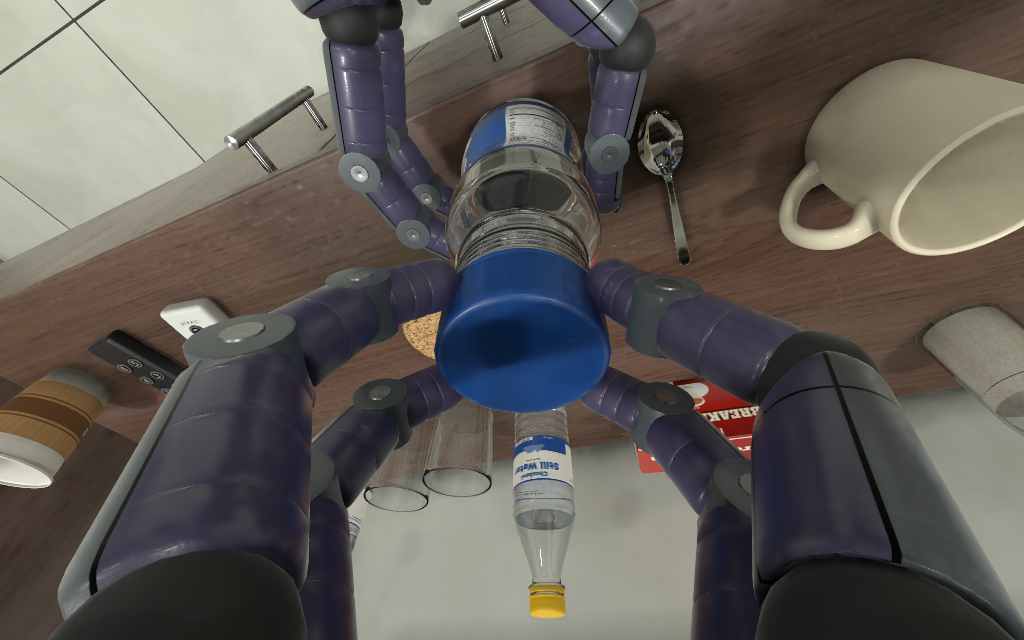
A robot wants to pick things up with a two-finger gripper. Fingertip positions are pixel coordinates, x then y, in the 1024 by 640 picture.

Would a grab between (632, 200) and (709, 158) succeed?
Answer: Yes

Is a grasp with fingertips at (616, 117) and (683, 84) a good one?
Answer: No

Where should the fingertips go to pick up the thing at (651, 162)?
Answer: [[648, 195], [687, 176]]

